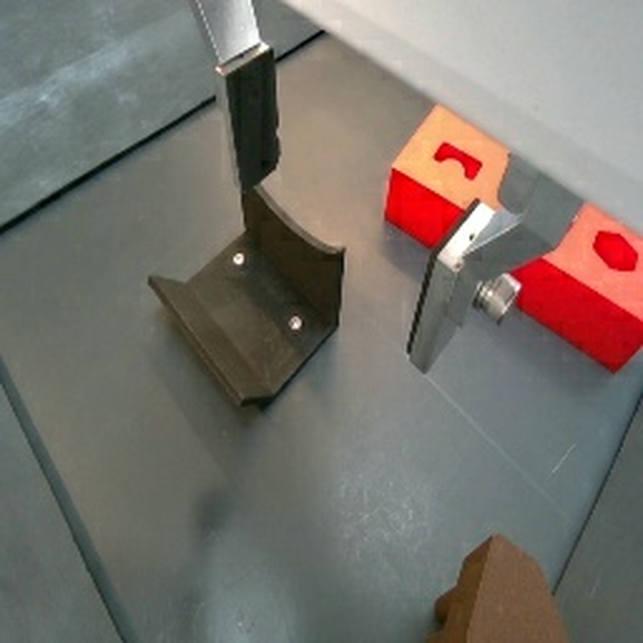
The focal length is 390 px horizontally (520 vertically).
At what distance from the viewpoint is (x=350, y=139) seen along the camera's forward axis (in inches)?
18.09

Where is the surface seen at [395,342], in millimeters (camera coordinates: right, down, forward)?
(70, 14, 338)

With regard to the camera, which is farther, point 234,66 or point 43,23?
point 43,23

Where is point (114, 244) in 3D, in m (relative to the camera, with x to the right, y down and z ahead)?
(-0.197, -0.057, 0.384)

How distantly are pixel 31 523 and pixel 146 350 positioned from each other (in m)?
0.122

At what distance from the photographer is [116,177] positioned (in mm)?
428

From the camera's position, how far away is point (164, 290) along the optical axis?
1.034ft

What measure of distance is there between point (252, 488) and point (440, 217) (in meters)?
0.241

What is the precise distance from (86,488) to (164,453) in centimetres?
5.6

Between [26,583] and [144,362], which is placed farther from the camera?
[144,362]

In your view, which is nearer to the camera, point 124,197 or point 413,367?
point 413,367

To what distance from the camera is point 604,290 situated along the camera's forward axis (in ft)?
0.994

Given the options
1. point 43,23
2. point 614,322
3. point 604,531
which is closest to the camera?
point 604,531

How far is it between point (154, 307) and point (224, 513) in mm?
157

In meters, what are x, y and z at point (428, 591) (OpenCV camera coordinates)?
(0.075, 0.133, 0.255)

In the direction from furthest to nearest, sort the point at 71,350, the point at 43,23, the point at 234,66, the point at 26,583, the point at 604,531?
the point at 43,23
the point at 71,350
the point at 604,531
the point at 26,583
the point at 234,66

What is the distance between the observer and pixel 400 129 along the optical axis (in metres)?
0.470

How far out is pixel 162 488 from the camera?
282 millimetres

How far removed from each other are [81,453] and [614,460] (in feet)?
1.320

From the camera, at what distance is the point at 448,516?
0.906 ft

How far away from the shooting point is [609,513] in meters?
0.263

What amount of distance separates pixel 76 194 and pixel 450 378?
1.321ft

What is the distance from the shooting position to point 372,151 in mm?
450
